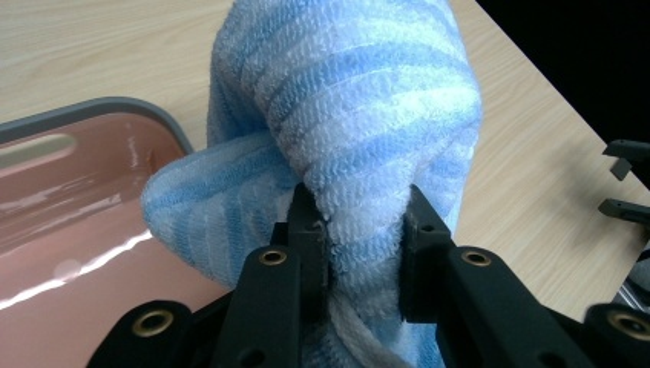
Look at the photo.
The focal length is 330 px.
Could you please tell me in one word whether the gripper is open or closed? Closed
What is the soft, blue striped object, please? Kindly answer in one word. Towel
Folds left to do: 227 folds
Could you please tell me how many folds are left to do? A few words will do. 227 folds
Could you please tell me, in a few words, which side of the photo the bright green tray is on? The tray is pink, on the left.
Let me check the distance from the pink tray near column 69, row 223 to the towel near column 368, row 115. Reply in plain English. ~26.6 cm
